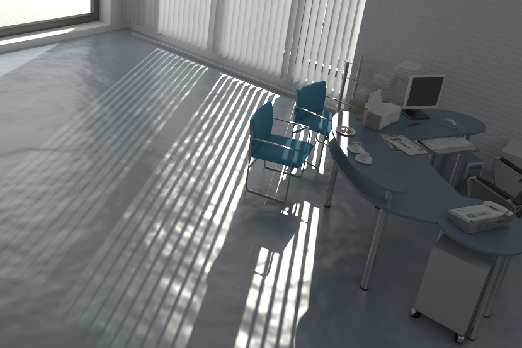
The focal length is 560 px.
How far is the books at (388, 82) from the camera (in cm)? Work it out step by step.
Edges: (373, 78), (399, 79)
True size ≈ 28.3 cm
Size in the image = sqrt((399 - 373)^2 + (79 - 78)^2) = 26 px
Distance from the camera = focal length * true size / size in the image = 560 * 28.3 / 26 = 609.5 cm
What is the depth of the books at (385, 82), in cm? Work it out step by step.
Edges: (373, 80), (398, 79)
True size ≈ 28.1 cm
Size in the image = sqrt((398 - 373)^2 + (80 - 79)^2) = 25 px
Distance from the camera = focal length * true size / size in the image = 560 * 28.1 / 25 = 629.4 cm
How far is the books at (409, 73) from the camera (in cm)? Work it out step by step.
Edges: (395, 74), (418, 73)
True size ≈ 25.3 cm
Size in the image = sqrt((418 - 395)^2 + (74 - 73)^2) = 23 px
Distance from the camera = focal length * true size / size in the image = 560 * 25.3 / 23 = 616.0 cm
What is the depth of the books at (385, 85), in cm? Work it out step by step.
Edges: (372, 85), (395, 84)
True size ≈ 26.0 cm
Size in the image = sqrt((395 - 372)^2 + (85 - 84)^2) = 23 px
Distance from the camera = focal length * true size / size in the image = 560 * 26.0 / 23 = 633.0 cm
